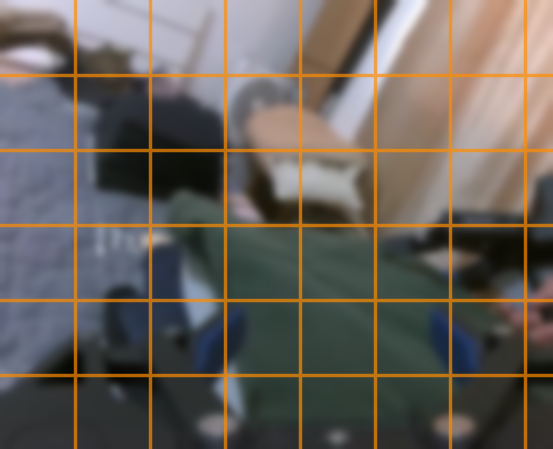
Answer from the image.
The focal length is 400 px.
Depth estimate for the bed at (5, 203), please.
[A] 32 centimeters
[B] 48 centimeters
[B] 48 centimeters

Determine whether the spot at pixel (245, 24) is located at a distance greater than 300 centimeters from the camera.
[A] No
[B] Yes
[A] No

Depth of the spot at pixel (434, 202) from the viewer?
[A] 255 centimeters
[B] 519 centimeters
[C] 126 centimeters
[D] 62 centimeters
[C] 126 centimeters

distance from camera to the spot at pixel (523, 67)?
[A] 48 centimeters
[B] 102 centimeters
[B] 102 centimeters

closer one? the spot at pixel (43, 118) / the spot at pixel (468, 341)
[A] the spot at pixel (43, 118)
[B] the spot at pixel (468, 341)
[B] the spot at pixel (468, 341)

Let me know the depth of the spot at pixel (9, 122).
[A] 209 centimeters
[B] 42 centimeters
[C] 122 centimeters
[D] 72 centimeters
[D] 72 centimeters

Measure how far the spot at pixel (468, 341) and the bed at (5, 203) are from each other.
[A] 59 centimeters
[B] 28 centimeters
[A] 59 centimeters

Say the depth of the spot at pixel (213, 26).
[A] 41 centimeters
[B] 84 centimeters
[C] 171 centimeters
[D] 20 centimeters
[C] 171 centimeters

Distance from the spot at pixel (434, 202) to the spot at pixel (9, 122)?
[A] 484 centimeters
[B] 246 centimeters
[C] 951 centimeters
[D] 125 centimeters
[D] 125 centimeters

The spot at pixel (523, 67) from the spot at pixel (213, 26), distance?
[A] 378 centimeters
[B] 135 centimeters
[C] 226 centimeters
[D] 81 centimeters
[B] 135 centimeters

